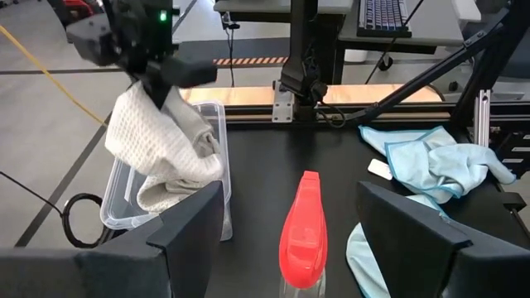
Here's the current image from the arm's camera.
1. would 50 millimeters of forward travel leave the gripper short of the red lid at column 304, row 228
yes
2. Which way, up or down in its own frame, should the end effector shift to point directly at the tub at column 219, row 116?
down
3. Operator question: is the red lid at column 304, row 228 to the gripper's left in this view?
no
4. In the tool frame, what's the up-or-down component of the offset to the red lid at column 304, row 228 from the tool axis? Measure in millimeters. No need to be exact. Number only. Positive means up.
-70
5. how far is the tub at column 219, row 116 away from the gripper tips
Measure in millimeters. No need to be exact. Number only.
420
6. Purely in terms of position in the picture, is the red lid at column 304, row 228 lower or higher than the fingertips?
lower
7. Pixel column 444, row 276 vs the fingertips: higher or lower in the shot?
lower
